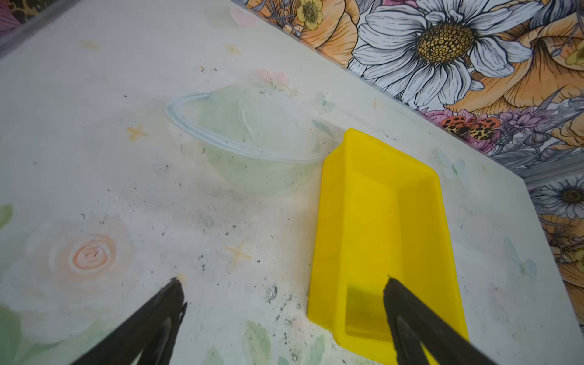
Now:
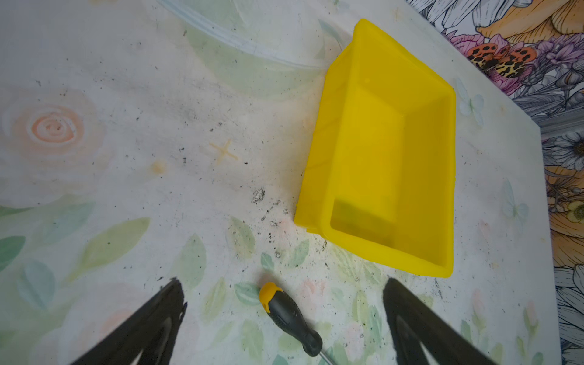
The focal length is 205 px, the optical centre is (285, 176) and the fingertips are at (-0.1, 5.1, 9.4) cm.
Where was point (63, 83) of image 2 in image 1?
[103, 211]
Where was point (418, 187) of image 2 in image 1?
[422, 265]
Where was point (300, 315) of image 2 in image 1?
out of view
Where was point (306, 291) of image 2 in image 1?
out of view
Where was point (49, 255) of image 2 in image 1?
out of view
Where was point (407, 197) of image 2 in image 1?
[413, 275]
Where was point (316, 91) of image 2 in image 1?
[315, 180]
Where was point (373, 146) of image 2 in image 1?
[373, 225]
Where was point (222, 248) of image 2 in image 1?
[240, 357]
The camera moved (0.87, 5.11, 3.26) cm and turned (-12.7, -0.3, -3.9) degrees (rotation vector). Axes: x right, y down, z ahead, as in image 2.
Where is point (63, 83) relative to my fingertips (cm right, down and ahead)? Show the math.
Match in image 1: (103, 211)
Lens distortion: small, but non-square pixels can throw off triangulation
Depth by eye ≈ 17.9 cm
Right of the camera ≈ -19.5 cm
Down from the camera ≈ -7.6 cm
Offset = (right, down, depth) - fingertips = (-19.5, -7.6, 17.9) - (-0.1, 5.1, 9.4) = (-19.4, -12.7, 8.5) cm
Is that point where the fingertips would close? no
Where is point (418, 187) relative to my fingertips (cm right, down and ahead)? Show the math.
Match in image 1: (422, 265)
Lens distortion: small, but non-square pixels can throw off triangulation
Depth by eye ≈ 28.4 cm
Right of the camera = (x - centre x) * depth / focal length = (418 - 285) * 28.4 / 205 = 18.4 cm
Down from the camera = (y - centre y) * depth / focal length = (187 - 176) * 28.4 / 205 = 1.5 cm
Offset = (right, down, depth) - fingertips = (18.4, 1.5, 28.4) - (-0.1, 5.1, 9.4) = (18.5, -3.6, 19.0) cm
Is that point where the fingertips would close? no
